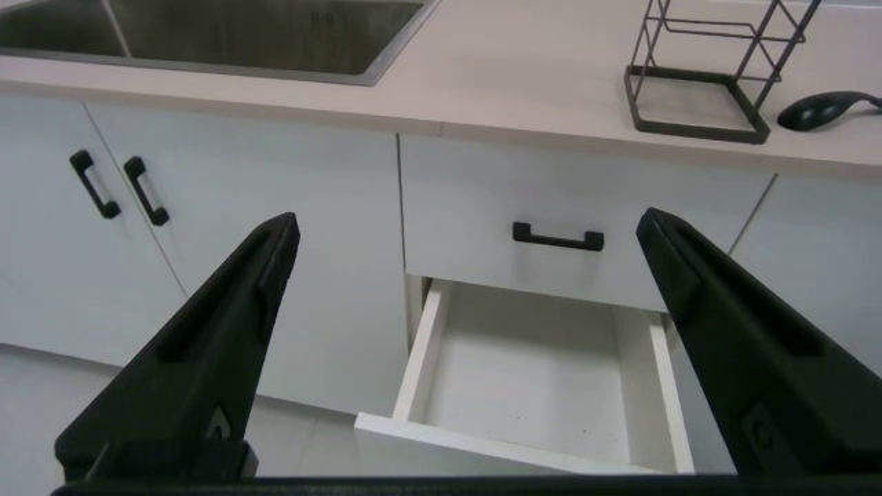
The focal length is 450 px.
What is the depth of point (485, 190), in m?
0.508
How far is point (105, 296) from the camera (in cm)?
80.1
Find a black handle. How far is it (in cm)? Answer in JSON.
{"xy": [135, 170], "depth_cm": 57.0}
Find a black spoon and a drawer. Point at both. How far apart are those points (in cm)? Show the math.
Black spoon: pixel (819, 109), depth ≈ 43.6 cm
Drawer: pixel (538, 394), depth ≈ 68.7 cm
Difference across the image ≈ 42.2 cm
Depth difference = 68.7 - 43.6 = 25.1 cm
Distance = √(difference across the image² + depth difference²) = √(42.2² + 25.1²) = 49.1 cm
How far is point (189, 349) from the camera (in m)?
0.083
